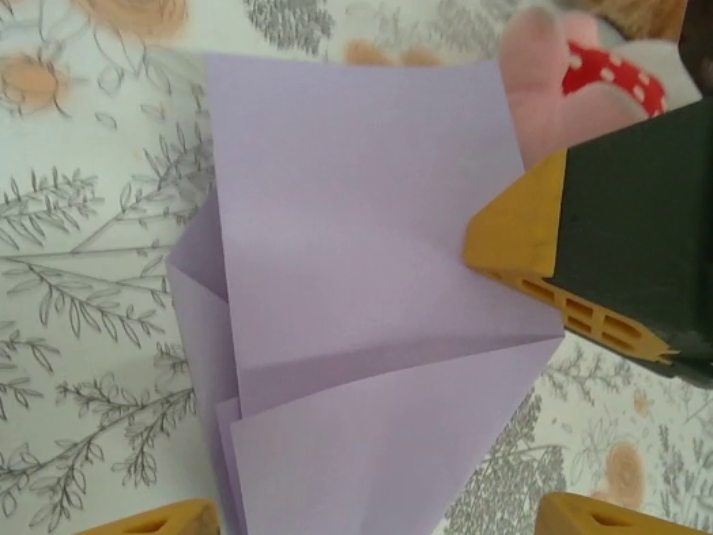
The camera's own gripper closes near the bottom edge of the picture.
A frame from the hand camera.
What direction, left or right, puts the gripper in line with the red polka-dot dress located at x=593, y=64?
right
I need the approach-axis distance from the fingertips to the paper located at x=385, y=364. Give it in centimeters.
6.7 cm
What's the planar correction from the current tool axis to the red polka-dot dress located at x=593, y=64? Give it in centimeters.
right 10.9 cm, up 7.5 cm
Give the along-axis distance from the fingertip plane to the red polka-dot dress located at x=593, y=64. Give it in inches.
8.9 in
